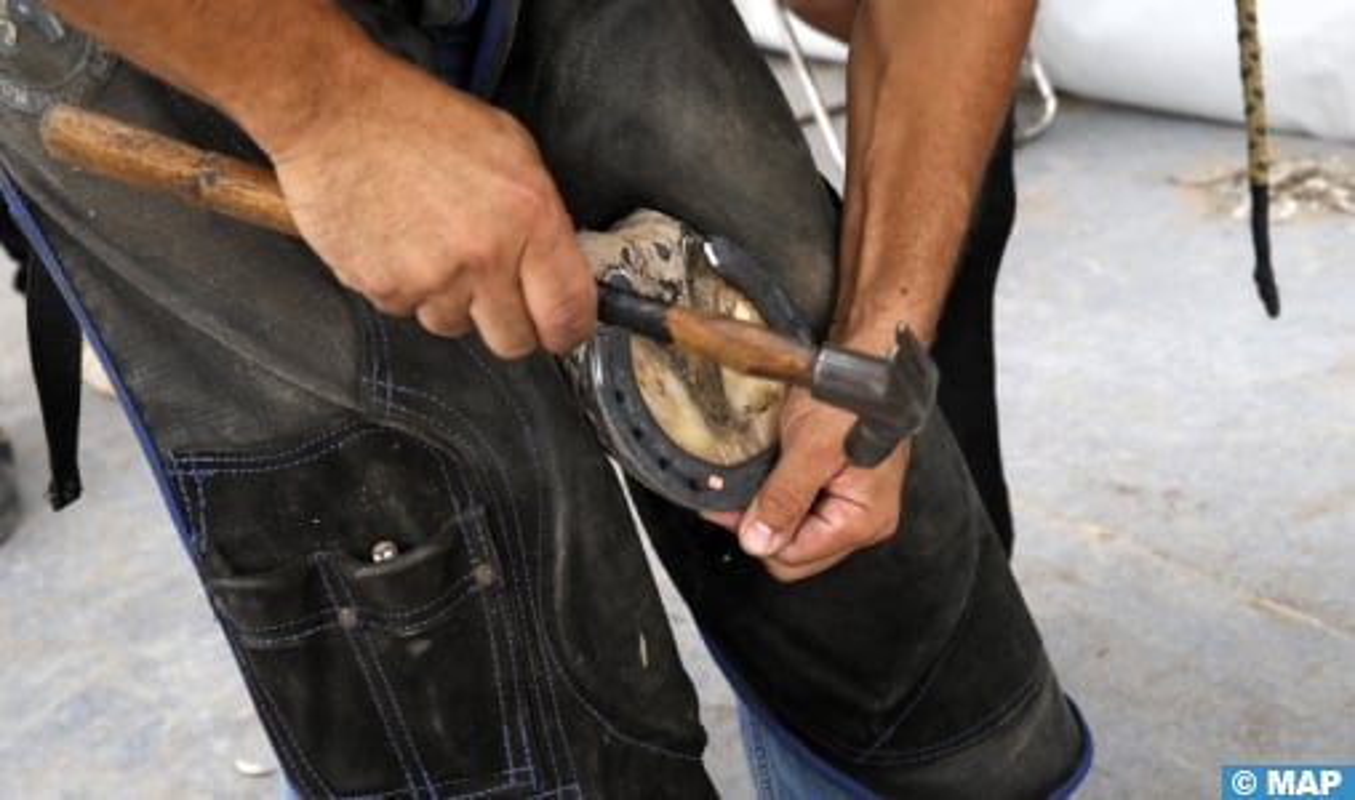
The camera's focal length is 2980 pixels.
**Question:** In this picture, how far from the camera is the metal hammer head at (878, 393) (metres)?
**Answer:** Approx. 1.11 m

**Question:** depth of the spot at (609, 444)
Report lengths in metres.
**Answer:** Approx. 1.26 m

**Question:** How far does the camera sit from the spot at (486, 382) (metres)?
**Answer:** Approx. 1.25 m

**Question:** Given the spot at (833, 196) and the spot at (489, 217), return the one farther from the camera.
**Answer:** The spot at (833, 196)

